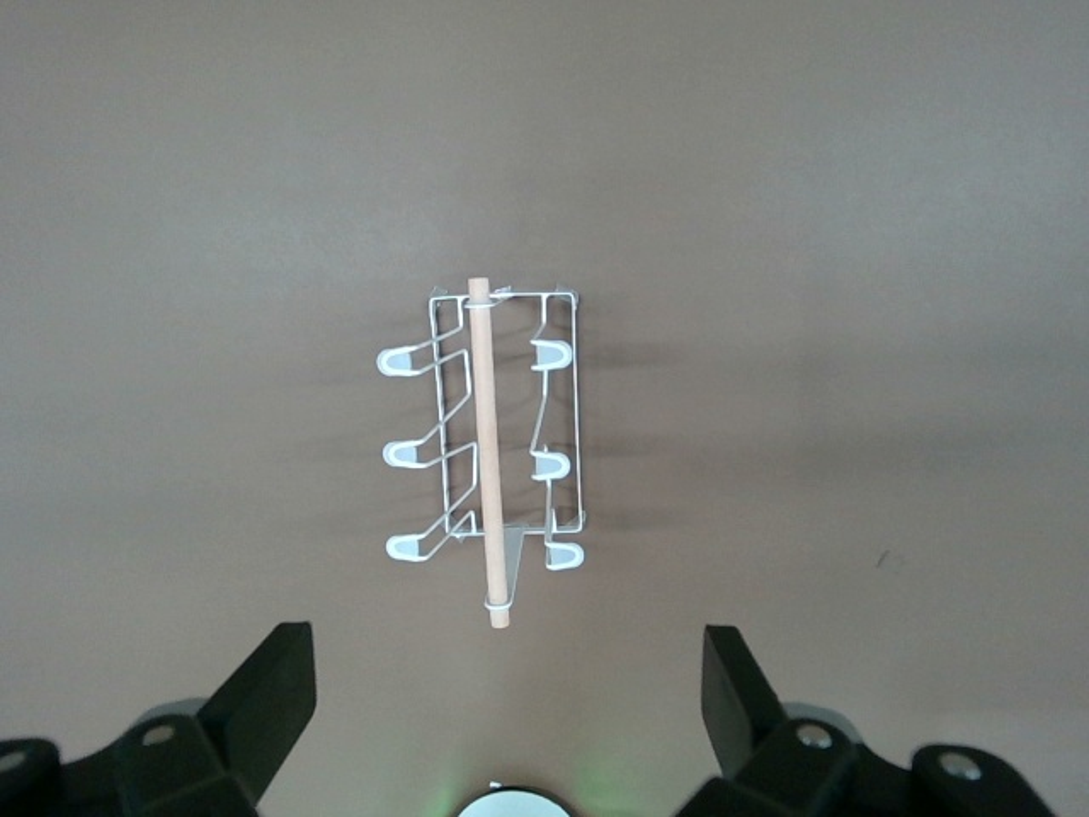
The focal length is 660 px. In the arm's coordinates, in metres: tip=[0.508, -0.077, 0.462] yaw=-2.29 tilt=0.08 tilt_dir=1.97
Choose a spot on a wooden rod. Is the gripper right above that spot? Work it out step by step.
Wooden rod: at (478, 285)
Going straight down, the gripper lands at: (555, 405)
Gap right in the picture: about -0.043 m
Gap up in the picture: about 0.105 m
Picture right, in the arm's axes = (cos(yaw), sin(yaw)) = (cos(-2.29), sin(-2.29)) = (-0.659, -0.752)
Picture up, in the arm's axes = (-sin(yaw), cos(yaw)) = (0.752, -0.659)
Move = gap right * picture right + gap up * picture up = -0.043 * (-0.659, -0.752) + 0.105 * (0.752, -0.659) = (0.107, -0.037) m
Target = tip + move = (0.508, -0.077) + (0.107, -0.037) = (0.615, -0.114) m
Length of the move = sqrt(0.107^2 + (-0.037)^2) = 0.113 m
Lined up (within 0.02 m)? 0.113 >= 0.02, so no
